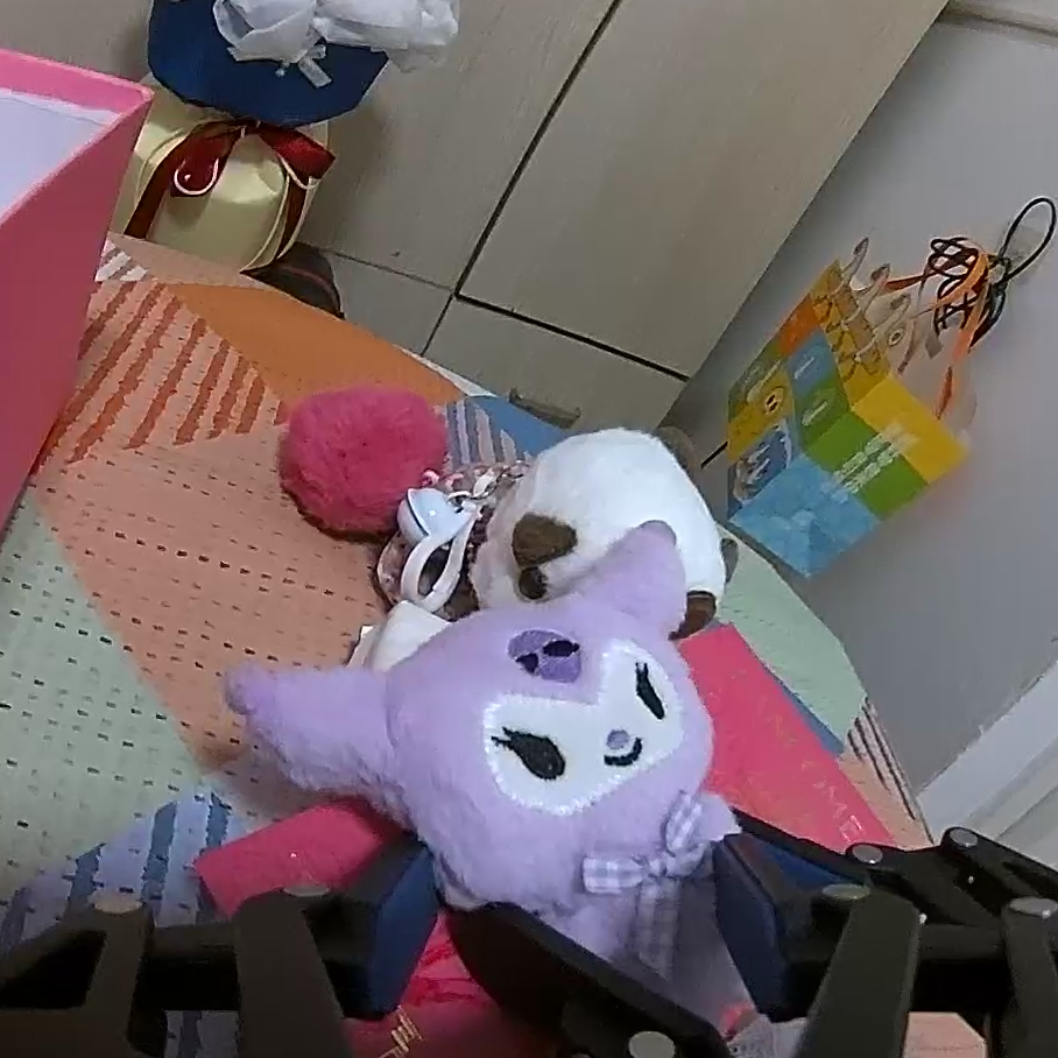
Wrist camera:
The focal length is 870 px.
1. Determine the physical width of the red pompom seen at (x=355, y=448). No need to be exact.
6 cm
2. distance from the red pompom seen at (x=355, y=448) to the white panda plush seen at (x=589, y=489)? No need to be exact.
9 cm
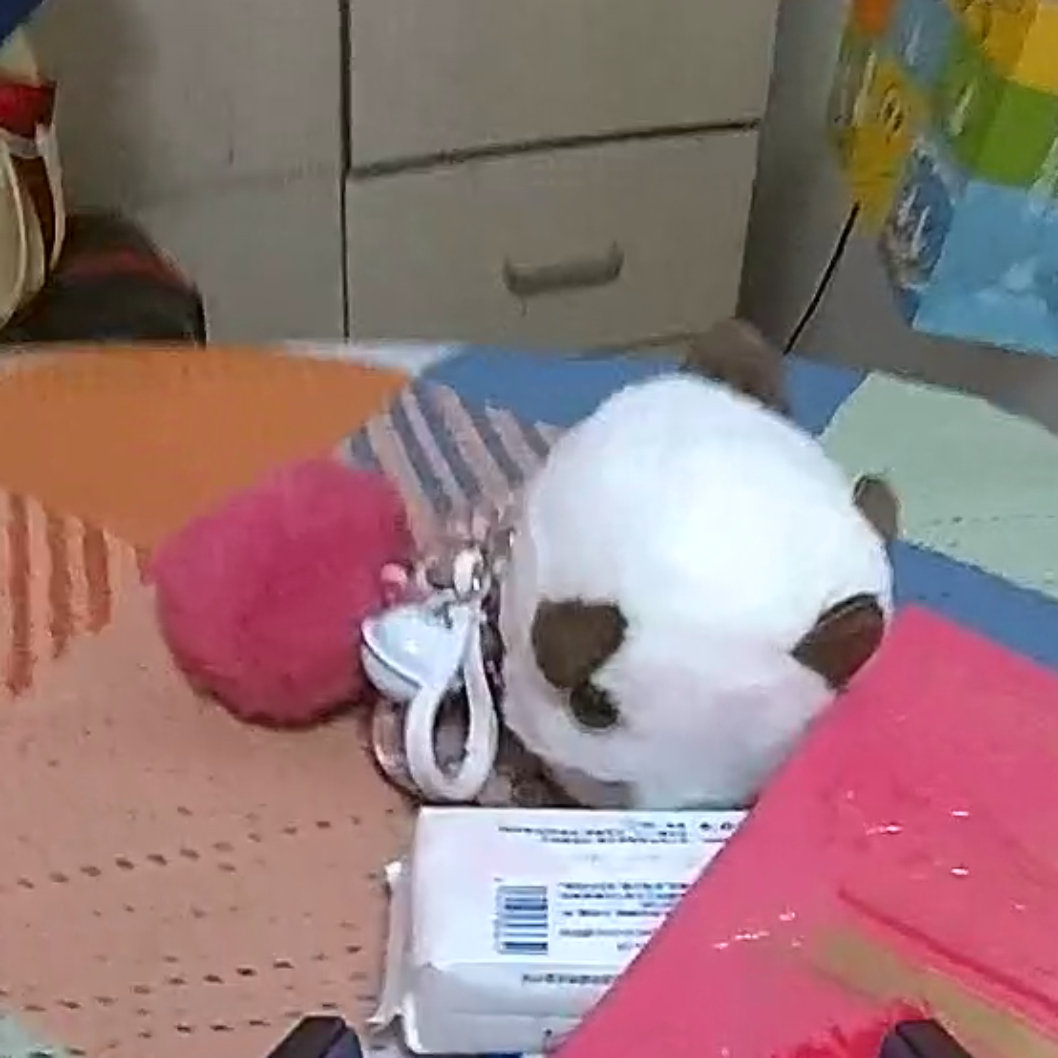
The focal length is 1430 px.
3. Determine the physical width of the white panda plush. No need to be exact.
7 cm
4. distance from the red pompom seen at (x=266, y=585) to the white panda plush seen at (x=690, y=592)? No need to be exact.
10 cm
